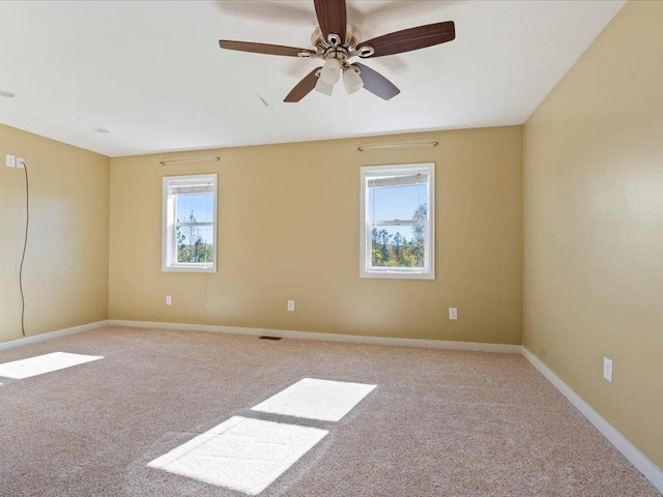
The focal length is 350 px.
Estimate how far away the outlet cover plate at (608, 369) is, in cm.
204.3
